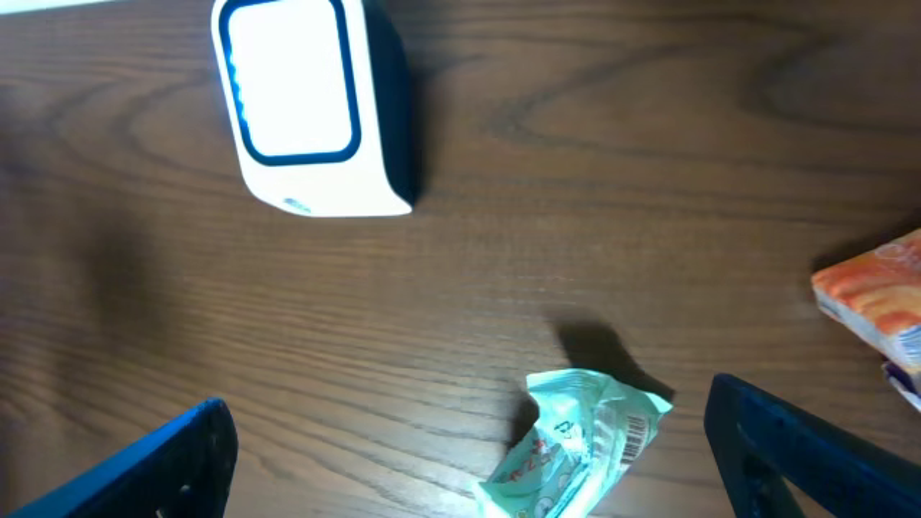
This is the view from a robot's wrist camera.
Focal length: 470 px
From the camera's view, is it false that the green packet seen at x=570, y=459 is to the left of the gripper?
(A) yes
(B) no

A

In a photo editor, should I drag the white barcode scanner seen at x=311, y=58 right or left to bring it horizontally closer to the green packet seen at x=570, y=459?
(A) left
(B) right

B

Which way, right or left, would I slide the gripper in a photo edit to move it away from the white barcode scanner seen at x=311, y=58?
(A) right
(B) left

A

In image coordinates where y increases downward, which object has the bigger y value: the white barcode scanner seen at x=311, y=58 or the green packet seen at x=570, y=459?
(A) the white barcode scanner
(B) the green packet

B

